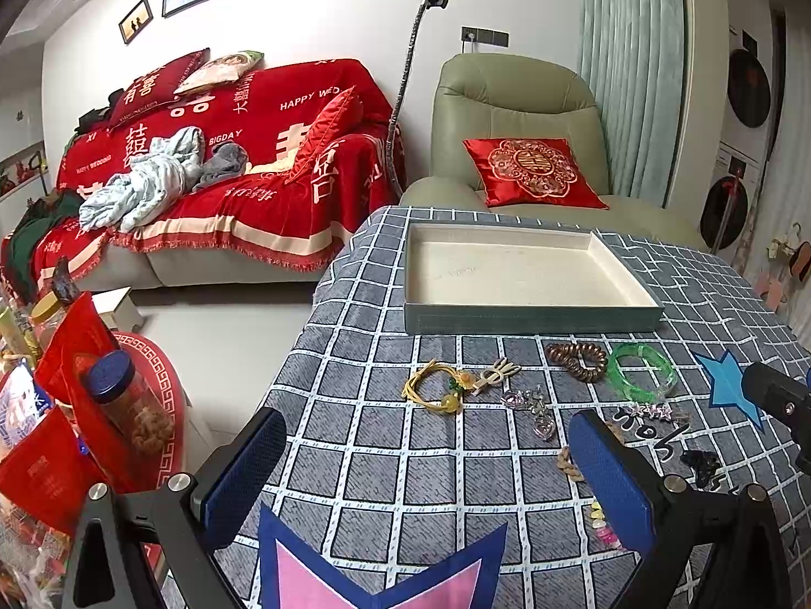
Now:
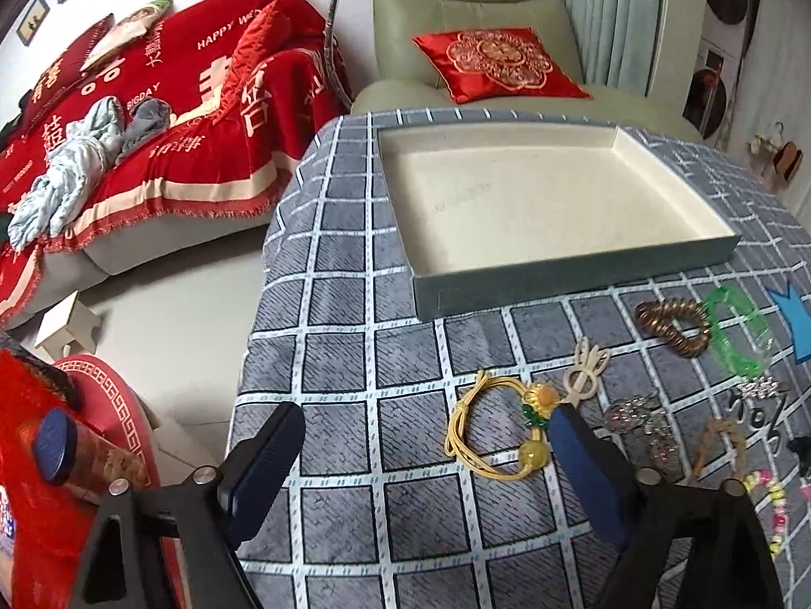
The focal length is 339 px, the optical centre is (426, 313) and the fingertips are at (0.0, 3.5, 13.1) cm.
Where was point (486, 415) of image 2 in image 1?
[430, 383]
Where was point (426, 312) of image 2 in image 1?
[411, 329]
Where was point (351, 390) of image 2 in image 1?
[358, 360]
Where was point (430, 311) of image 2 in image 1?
[413, 328]
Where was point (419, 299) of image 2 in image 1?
[407, 319]
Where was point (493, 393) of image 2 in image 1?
[437, 373]
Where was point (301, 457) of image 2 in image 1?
[319, 386]
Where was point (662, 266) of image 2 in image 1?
[584, 326]
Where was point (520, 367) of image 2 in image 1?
[458, 364]
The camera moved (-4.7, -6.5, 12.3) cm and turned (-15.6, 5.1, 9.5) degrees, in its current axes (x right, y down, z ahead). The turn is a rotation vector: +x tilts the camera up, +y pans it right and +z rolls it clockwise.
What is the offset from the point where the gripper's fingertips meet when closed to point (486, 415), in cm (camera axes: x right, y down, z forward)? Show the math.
In image 1: (430, 383)
Lens distortion: small
Corrected for the turn = (430, 383) rotated by (15.6, -5.1, -9.5) degrees = (404, 291)
Parallax in y = 291 - 415 = -124 px
Pixels from centre = 291 - 313 = -22 px
Depth = (focal length * move down - pixels from centre * move ahead) / parallax = (339 * (-6.5) - (-22) * 12.3) / (-124) = (-2203.5 - (-270.6)) / (-124) = -1932.9 / (-124) = 15.6 cm
Right of the camera ~ 2.9 cm
Down from the camera ~ 4.9 cm
Offset = (right, down, depth) - fingertips = (2.9, 4.9, 15.6) - (0.0, 3.5, 13.1) = (2.9, 1.4, 2.5) cm
Is that point where the fingertips would close? no
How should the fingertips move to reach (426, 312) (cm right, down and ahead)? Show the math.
In image 1: (411, 329)
Lens distortion: small
Corrected for the turn = (411, 329) rotated by (15.6, -5.1, -9.5) degrees = (375, 240)
Parallax in y = 240 - 312 = -72 px
Pixels from centre = 240 - 313 = -73 px
Depth = (focal length * move down - pixels from centre * move ahead) / parallax = (339 * (-6.5) - (-73) * 12.3) / (-72) = (-2203.5 - (-897.9)) / (-72) = -1305.6 / (-72) = 18.1 cm
Right of the camera = (x - centre x) * depth / focal length = (426 - 426) * 18.1 / 339 = 0.0 cm
Down from the camera = (y - centre y) * depth / focal length = (312 - 313) * 18.1 / 339 = -0.1 cm
Offset = (right, down, depth) - fingertips = (0.0, -0.1, 18.1) - (0.0, 3.5, 13.1) = (0.0, -3.6, 5.0) cm
Is that point where the fingertips would close? no
